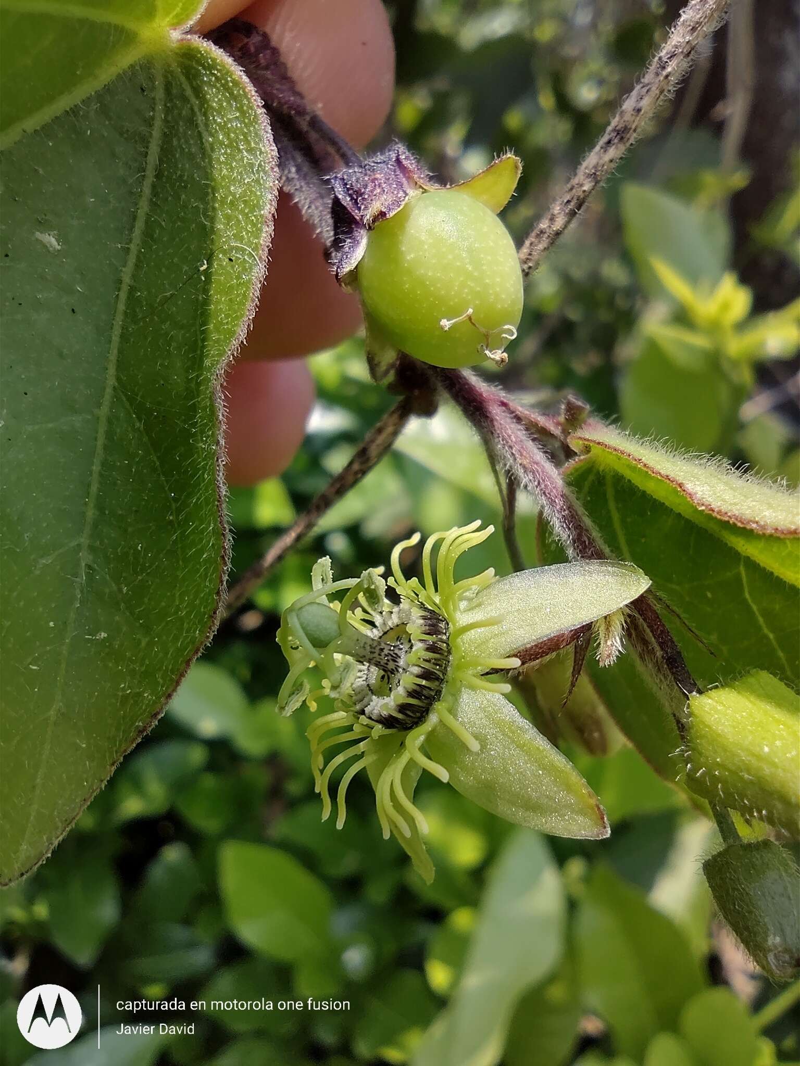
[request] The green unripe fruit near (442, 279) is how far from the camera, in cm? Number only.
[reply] 7.9
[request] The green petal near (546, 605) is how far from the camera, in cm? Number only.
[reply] 7.7
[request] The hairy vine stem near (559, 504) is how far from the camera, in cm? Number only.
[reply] 8.4
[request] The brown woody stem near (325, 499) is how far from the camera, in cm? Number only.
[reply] 10.3
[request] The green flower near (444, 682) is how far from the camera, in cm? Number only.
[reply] 8.2
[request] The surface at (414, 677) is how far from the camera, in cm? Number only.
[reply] 8.2
